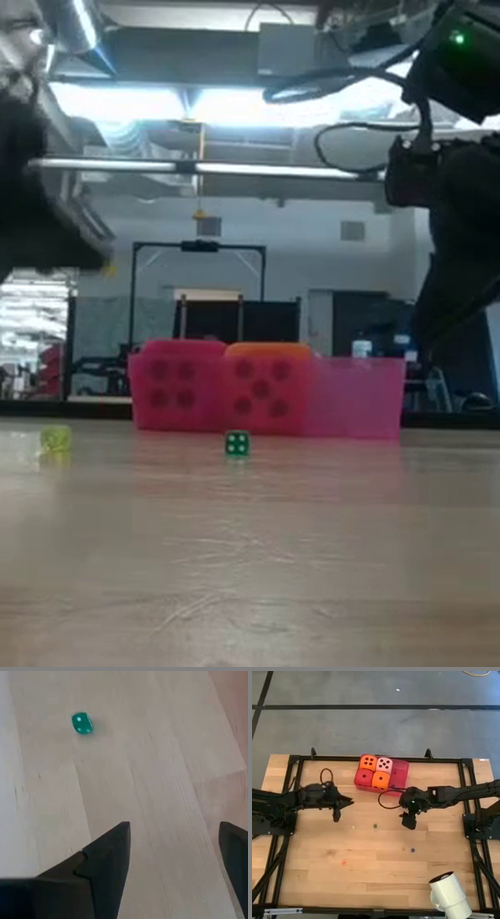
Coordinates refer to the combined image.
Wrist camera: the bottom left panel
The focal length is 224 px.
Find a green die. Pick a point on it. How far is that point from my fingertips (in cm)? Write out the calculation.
Where the fingertips would meet: pixel (178, 832), depth ≈ 10.9 cm
Green die: pixel (81, 723), depth ≈ 19.2 cm
Forward = object depth - fingertip depth = 19.2 - 10.9 = 8.3 cm
Right of the fingertips ≈ -7.5 cm
Down from the fingertips ≈ -8.0 cm
Straight-line distance = √(forward² + right² + down²) = √(8.3² + (-7.5)² + (-8.0)²) = 13.8 cm
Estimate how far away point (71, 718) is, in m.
0.206
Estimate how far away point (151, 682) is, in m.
0.206
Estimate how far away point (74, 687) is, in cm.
21.3
